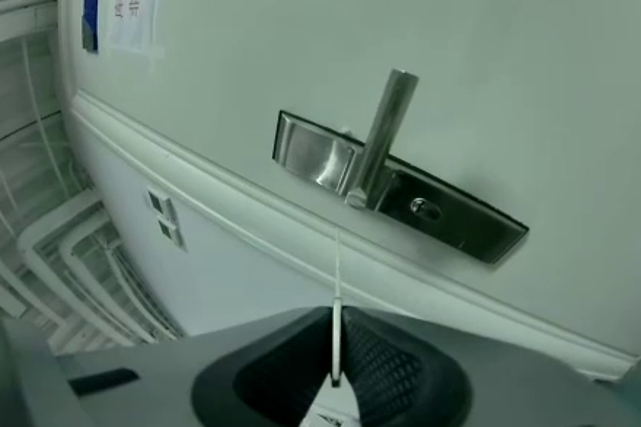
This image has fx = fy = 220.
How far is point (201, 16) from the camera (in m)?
0.206
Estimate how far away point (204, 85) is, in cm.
25.9
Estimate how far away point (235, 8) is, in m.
0.192
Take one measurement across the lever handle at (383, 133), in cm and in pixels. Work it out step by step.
Real size ~ 11.3 cm
Edges: (357, 207), (406, 72)
Size in pixels = sqrt((406 - 357)**2 + (207 - 72)**2) = 144 px
